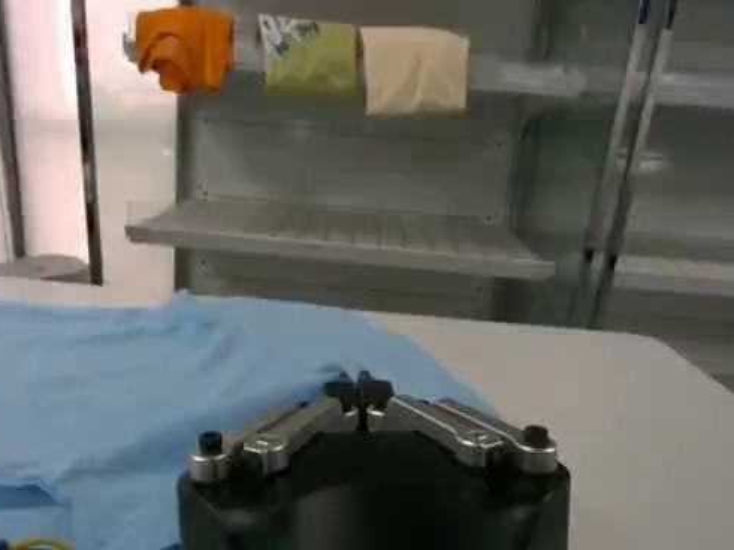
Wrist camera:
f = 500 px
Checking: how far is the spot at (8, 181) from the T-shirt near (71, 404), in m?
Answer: About 1.700 m
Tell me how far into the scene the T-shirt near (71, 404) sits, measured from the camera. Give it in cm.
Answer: About 30.0 cm
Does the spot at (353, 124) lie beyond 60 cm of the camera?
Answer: Yes
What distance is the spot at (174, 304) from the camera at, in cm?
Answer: About 45.8 cm
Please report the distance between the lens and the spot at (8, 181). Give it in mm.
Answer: About 1602 mm
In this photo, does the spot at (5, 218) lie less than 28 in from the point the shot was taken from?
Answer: No
